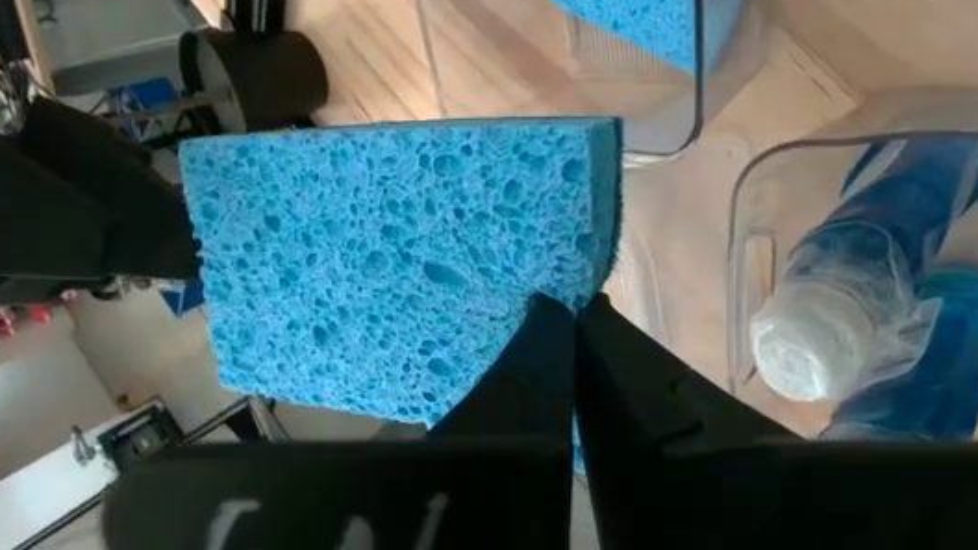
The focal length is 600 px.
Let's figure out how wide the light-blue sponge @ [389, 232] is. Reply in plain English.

Roughly 5.9 cm.

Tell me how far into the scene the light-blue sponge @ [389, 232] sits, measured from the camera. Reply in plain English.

Roughly 11.4 cm from the viewpoint.

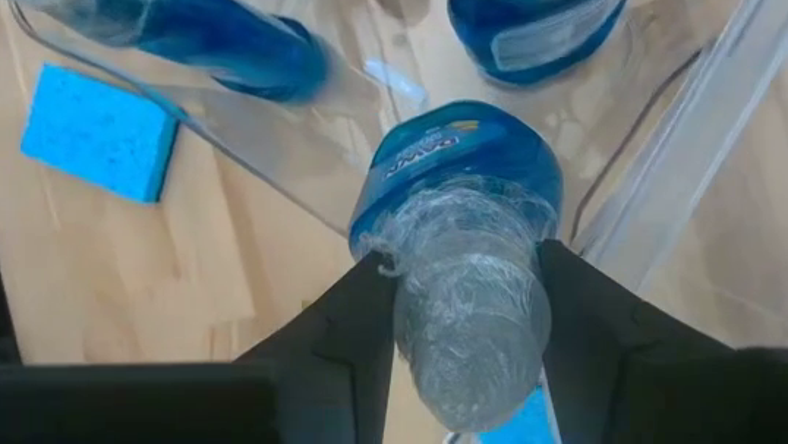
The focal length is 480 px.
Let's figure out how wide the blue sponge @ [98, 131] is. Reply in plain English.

Roughly 6.1 cm.

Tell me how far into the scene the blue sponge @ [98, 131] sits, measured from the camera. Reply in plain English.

Roughly 30.1 cm from the viewpoint.

